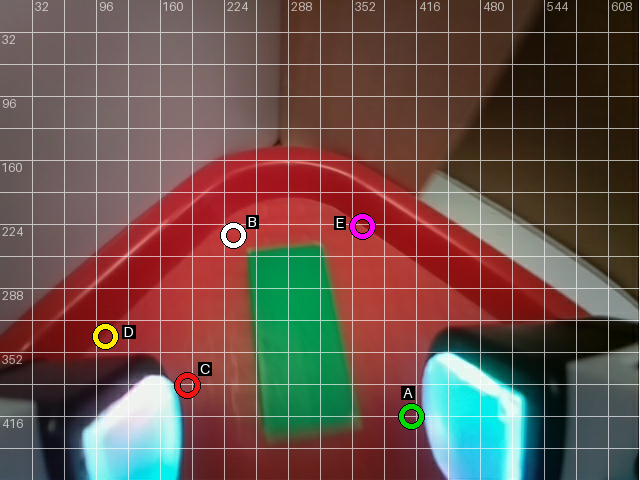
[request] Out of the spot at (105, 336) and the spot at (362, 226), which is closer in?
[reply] The spot at (105, 336).
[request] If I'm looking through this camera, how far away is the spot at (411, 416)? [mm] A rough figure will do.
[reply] Around 131 millimetres.
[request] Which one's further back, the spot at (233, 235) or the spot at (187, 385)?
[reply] The spot at (233, 235).
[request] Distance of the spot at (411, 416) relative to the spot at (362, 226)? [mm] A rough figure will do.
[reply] Around 94 millimetres.
